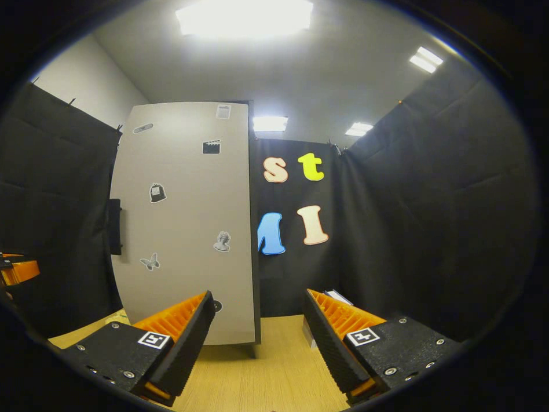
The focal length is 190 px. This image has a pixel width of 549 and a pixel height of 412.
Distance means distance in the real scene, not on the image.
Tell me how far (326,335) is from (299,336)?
709 mm

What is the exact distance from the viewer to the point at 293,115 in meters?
2.623

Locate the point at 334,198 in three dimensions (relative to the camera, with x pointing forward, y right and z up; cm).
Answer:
(131.4, 44.3, 6.4)

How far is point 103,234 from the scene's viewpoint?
0.885m

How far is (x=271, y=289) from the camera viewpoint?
1095mm

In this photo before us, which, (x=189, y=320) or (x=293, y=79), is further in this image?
(x=293, y=79)

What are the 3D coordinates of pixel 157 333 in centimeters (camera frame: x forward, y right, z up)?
(6.3, -6.2, -8.0)

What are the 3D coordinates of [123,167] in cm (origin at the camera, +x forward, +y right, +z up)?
(35.3, -39.0, 12.0)

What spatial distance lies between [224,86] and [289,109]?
1.044 m

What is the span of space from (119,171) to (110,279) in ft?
3.699

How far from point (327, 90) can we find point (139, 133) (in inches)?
98.40

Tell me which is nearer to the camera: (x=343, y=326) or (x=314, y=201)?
(x=343, y=326)

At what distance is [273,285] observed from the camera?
43.40 inches

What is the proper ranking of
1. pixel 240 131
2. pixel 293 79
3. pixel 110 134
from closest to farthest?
pixel 240 131 → pixel 110 134 → pixel 293 79

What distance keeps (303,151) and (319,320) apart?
58.71 inches

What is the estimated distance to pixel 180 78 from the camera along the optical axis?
1.604 meters

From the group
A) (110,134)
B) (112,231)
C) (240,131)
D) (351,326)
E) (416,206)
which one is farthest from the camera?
(110,134)

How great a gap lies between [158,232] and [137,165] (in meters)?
0.206

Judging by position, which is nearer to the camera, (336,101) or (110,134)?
(110,134)

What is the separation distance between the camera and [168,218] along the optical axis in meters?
0.380

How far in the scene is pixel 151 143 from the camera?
0.385m

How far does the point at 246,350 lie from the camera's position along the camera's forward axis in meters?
0.481

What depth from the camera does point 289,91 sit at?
2.071 metres
